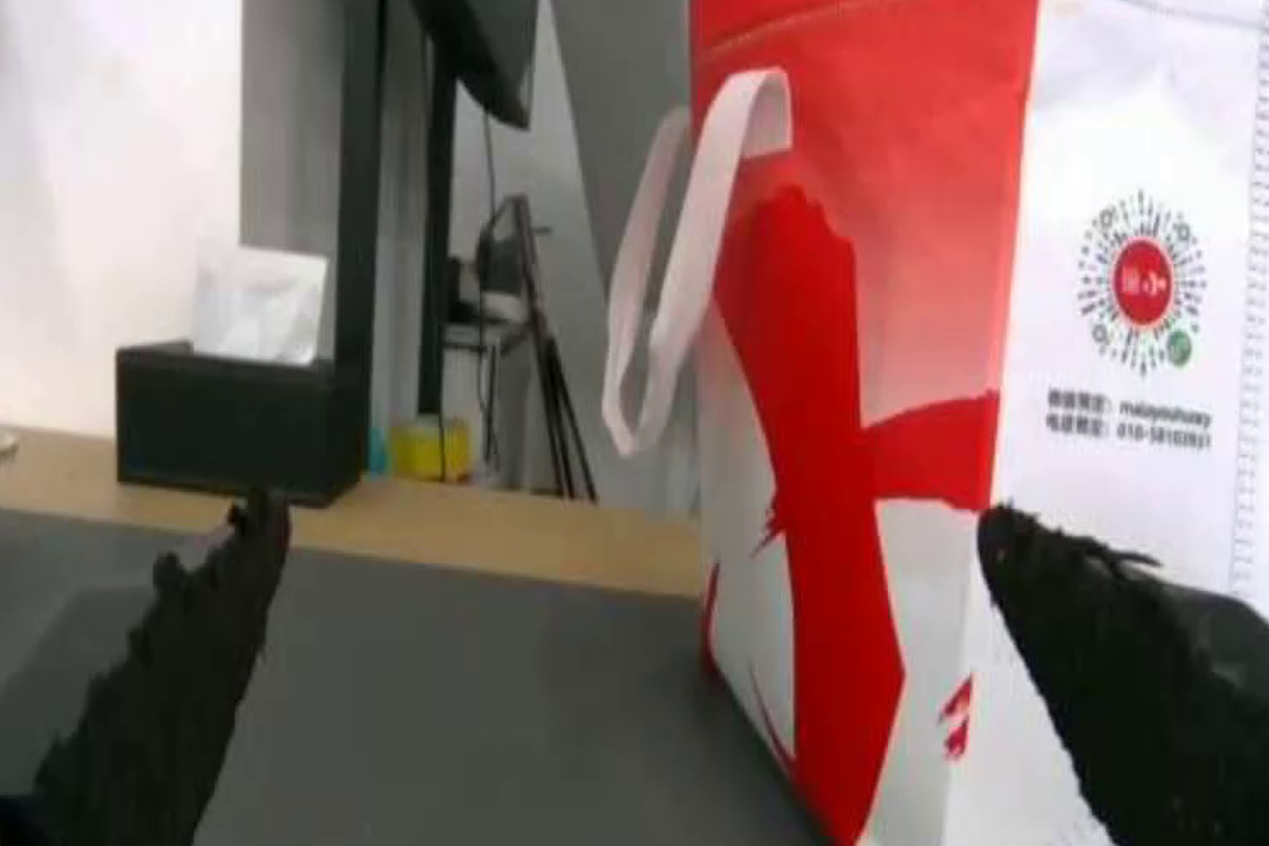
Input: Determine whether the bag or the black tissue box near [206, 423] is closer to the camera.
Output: the bag
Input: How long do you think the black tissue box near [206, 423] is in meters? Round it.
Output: 0.23 m
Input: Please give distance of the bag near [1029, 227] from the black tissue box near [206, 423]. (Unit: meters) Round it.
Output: 0.69 m
